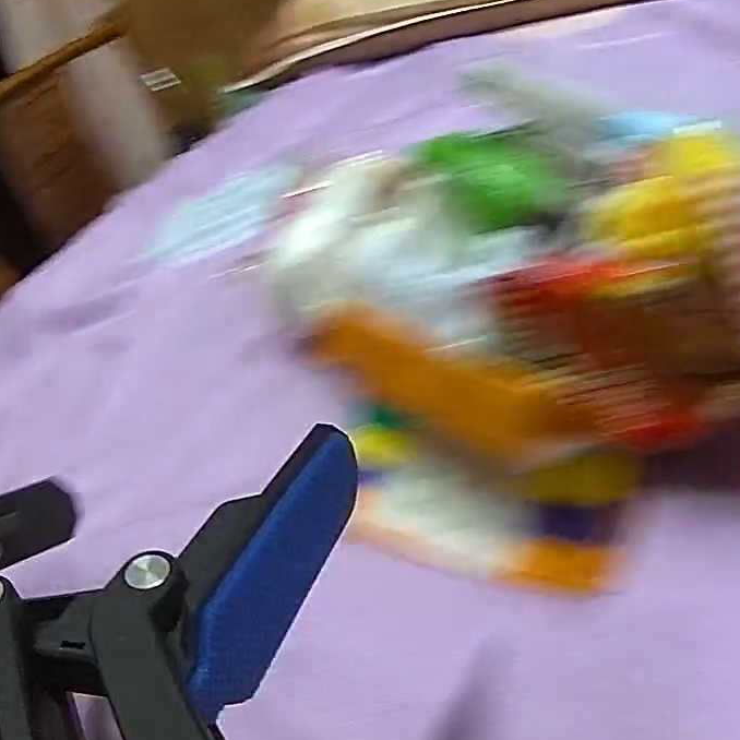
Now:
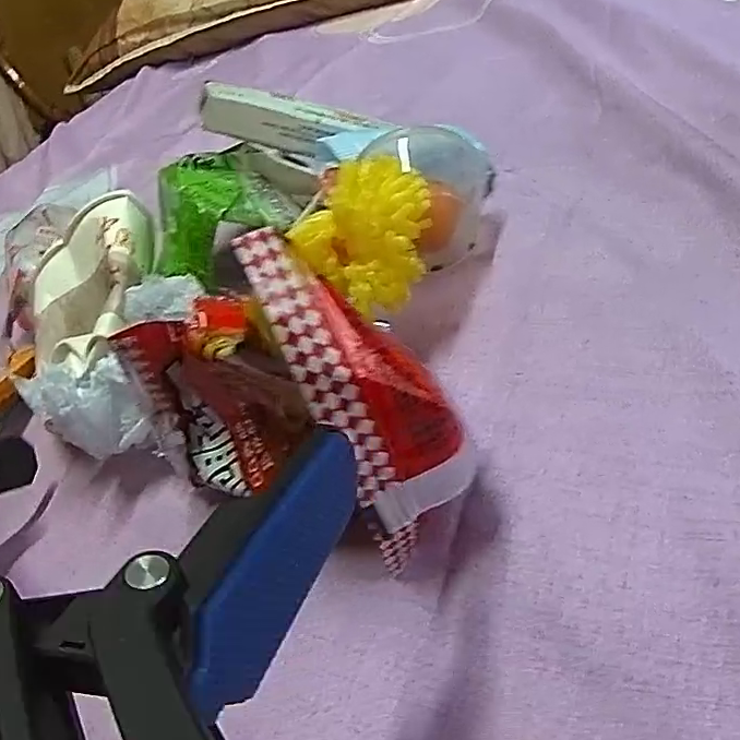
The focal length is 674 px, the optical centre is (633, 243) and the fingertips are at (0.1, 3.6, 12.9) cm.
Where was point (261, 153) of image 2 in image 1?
[548, 132]
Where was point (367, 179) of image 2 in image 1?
[689, 153]
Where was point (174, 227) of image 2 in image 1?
[441, 198]
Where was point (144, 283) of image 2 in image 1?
[434, 245]
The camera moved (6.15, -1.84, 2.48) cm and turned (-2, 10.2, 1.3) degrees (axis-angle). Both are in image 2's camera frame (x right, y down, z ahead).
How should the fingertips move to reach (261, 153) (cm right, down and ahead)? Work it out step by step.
Match in image 1: (548, 132)
Lens distortion: too large to triangulate
Depth by eye ≈ 24.6 cm
Right of the camera ≈ -15.4 cm
Down from the camera ≈ -3.7 cm
Offset = (right, down, depth) − fingertips = (-15.4, -3.7, 24.6) − (0.1, 3.6, 12.9) = (-15.5, -7.3, 11.7) cm
Would closing now pinch that exact spot? no
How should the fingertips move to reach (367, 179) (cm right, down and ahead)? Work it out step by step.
Match in image 1: (689, 153)
Lens distortion: too large to triangulate
Depth by eye ≈ 19.8 cm
Right of the camera ≈ -8.3 cm
Down from the camera ≈ -2.0 cm
Offset = (right, down, depth) − fingertips = (-8.3, -2.0, 19.8) − (0.1, 3.6, 12.9) = (-8.4, -5.6, 6.9) cm
Would closing now pinch that exact spot? no
